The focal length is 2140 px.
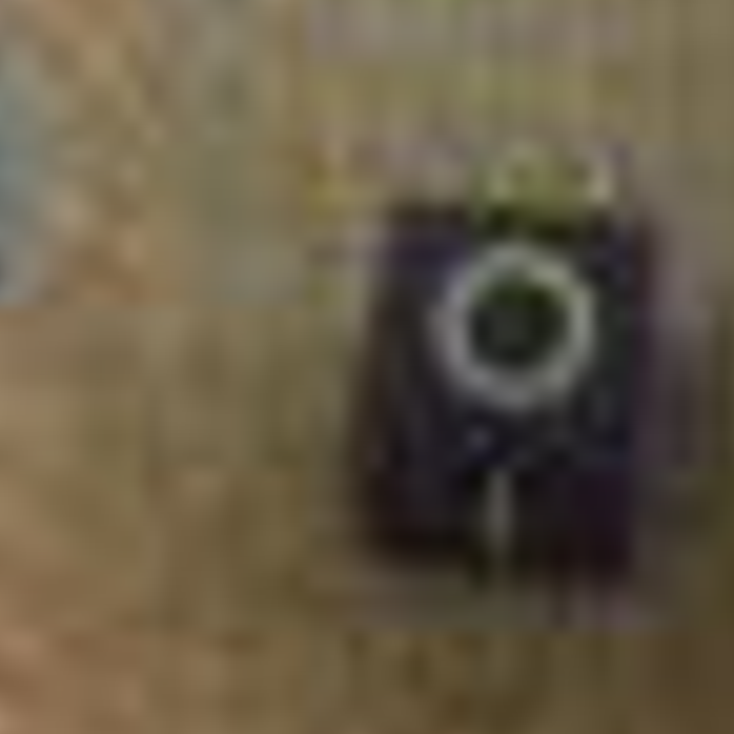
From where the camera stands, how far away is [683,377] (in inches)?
11.55

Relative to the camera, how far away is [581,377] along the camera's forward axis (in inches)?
10.07

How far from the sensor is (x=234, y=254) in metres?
0.31

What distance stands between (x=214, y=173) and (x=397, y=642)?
78mm

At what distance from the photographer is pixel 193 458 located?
0.29 metres

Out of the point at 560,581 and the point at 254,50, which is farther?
the point at 254,50

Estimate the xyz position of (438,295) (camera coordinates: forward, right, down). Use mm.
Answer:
(262, 9, -9)

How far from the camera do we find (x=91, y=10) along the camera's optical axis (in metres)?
0.33

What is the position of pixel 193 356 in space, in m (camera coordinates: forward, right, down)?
(0.299, -0.024, -0.002)

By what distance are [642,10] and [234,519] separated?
104mm

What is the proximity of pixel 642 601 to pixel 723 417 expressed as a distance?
0.03 meters

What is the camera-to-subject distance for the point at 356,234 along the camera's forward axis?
1.009ft

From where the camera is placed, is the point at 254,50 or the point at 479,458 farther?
the point at 254,50

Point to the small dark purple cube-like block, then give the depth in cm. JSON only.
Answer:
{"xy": [499, 377], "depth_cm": 25.6}

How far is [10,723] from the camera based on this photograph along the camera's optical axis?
274 mm

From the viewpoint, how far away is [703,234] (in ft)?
1.00

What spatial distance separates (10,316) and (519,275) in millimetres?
79

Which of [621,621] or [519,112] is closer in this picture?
[621,621]
